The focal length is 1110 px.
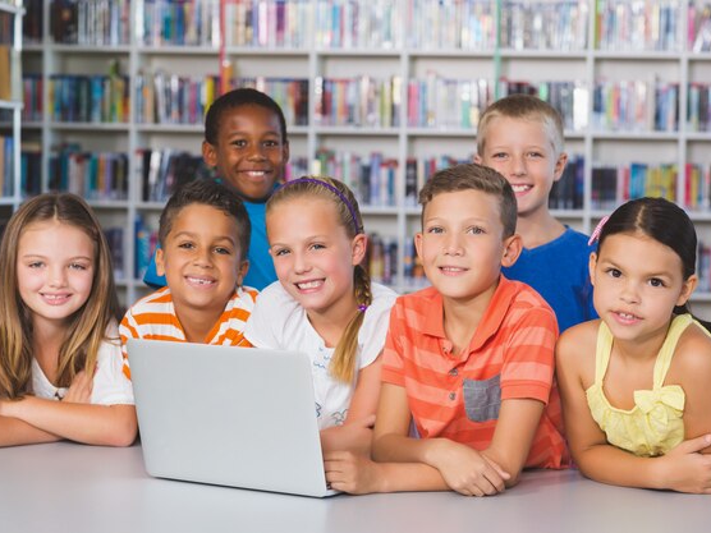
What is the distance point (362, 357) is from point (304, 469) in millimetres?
461

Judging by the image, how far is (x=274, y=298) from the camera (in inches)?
80.7

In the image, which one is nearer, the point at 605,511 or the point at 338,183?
the point at 605,511

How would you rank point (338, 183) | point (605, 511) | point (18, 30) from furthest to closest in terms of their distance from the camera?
1. point (18, 30)
2. point (338, 183)
3. point (605, 511)

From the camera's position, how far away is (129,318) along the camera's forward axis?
2.06 m

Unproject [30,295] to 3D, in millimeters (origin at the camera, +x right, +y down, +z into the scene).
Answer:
(-590, 53, 2017)

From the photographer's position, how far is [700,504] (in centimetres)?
152

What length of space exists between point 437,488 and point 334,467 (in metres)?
0.16

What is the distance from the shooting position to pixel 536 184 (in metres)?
2.41

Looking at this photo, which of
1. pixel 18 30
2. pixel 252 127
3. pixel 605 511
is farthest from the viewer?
pixel 18 30

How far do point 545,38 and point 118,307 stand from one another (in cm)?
365

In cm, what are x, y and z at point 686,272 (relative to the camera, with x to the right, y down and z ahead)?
(48, 1, 161)

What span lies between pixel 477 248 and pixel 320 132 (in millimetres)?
3750

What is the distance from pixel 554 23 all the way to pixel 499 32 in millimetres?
261

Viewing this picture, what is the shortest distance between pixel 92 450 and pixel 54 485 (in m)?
0.23

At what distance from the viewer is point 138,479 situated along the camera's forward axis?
1617mm

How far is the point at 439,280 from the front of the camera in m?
1.75

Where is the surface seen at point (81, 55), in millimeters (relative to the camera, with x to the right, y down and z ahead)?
(-1424, -1095, 5774)

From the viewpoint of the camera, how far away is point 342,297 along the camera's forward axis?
2.01 meters

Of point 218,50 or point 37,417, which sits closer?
point 37,417

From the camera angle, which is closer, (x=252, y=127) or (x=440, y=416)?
(x=440, y=416)

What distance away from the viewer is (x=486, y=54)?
17.5 ft

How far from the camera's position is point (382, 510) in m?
1.46
